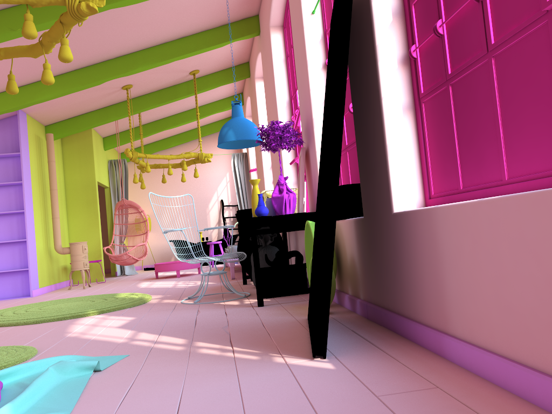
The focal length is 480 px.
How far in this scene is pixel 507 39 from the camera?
193cm

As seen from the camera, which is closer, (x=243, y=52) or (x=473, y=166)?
(x=473, y=166)

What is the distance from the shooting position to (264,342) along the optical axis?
2.90 metres

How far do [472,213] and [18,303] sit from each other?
6847 mm

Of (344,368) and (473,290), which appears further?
(344,368)

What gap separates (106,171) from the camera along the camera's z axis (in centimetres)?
1117

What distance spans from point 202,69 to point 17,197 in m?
3.97

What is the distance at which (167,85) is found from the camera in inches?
364

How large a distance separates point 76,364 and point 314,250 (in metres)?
1.62

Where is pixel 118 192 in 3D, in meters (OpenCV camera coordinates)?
(-3.74, -0.47, 11.34)

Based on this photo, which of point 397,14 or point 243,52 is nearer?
point 397,14

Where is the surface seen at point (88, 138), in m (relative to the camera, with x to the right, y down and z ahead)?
(-3.93, -1.55, 10.03)

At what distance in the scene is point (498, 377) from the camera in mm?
1780

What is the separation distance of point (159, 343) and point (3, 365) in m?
0.91

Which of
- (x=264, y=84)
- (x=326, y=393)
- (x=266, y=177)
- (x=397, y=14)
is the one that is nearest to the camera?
(x=326, y=393)

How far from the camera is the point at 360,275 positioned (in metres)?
3.46

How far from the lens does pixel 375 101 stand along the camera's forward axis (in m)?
2.85

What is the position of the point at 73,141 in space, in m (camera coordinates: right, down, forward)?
(-4.24, -1.48, 9.98)

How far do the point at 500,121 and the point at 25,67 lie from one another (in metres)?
6.49

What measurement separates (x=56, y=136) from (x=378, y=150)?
7.84 meters

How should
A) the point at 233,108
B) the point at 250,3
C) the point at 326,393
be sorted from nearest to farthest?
the point at 326,393, the point at 233,108, the point at 250,3

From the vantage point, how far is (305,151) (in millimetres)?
4955

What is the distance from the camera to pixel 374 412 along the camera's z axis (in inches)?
65.0
